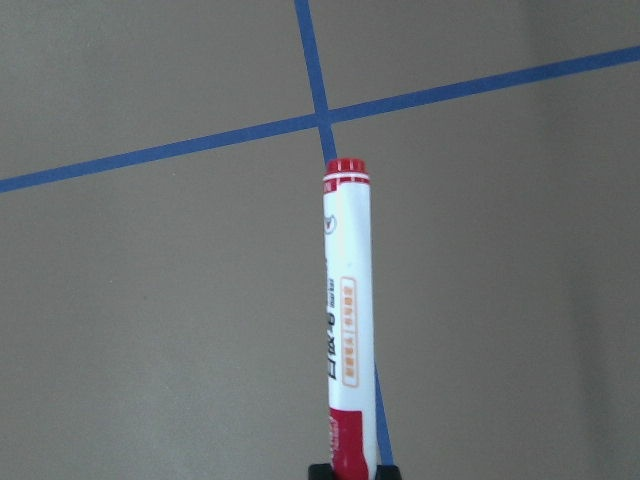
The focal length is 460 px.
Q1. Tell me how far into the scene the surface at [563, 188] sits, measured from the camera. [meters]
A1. The depth is 0.340m.

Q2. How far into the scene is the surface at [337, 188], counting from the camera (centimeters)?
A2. Estimated at 13.9cm.

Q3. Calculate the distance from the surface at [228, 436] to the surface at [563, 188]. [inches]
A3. Around 13.1in.

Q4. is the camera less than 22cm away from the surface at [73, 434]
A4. no

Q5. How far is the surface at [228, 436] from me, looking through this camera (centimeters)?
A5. Approximately 39.6cm.

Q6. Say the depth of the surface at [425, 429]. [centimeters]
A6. It's 37.9cm away.

